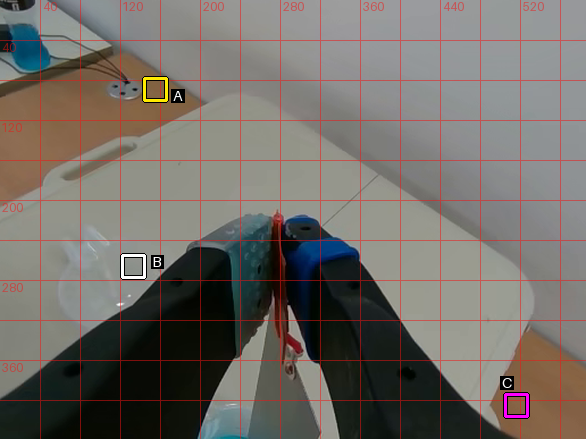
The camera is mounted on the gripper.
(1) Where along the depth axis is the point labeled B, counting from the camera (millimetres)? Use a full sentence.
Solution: The distance between the lens and the point labeled B is 430 mm.
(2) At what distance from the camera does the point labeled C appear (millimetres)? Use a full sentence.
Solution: Judging by eye, the point labeled C is 708 mm from the camera.
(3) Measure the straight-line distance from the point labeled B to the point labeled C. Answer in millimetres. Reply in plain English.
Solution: Straight-line distance, the point labeled B to the point labeled C: 647 mm.
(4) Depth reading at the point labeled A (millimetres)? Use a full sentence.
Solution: The estimated depth of the point labeled A from the camera is 1030 mm.
